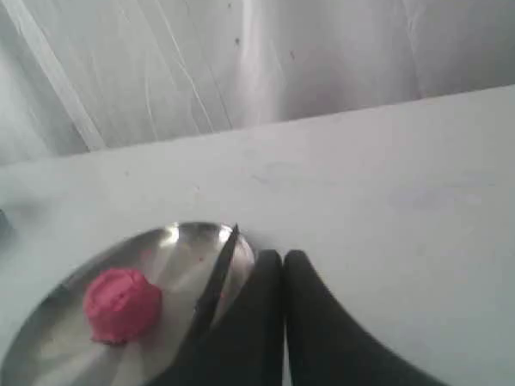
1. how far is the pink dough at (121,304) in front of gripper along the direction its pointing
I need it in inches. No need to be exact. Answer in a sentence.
Projected onto the approach axis, the distance from the fingertips to the pink dough at (121,304) comes to 10in.
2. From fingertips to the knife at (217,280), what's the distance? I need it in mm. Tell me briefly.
The knife at (217,280) sits 356mm from the gripper's fingertips.
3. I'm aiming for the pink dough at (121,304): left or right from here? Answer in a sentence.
With the gripper as reference, the pink dough at (121,304) sits to the left.
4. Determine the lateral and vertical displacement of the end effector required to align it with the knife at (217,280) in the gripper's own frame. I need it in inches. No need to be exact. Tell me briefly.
It's 2in left and 8in down in the gripper's frame.
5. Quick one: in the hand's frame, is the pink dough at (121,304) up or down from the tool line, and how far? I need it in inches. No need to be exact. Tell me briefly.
Shift 8in down.
